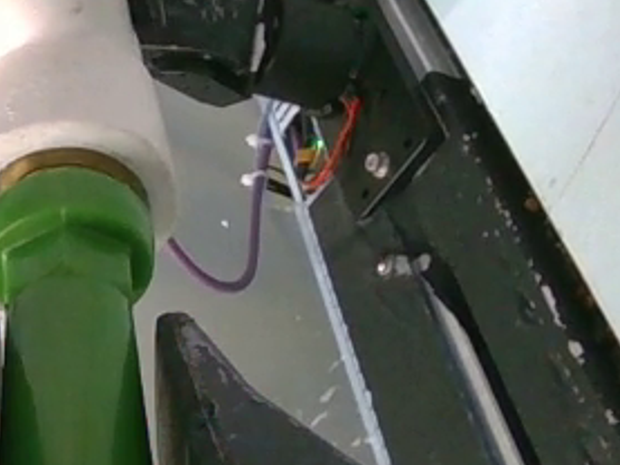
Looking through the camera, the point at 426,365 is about 49 cm away.
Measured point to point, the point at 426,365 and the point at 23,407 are 39 cm apart.
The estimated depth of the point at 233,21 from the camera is 50 cm.
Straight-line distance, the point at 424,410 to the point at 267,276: 17 cm.
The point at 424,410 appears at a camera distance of 48 cm.
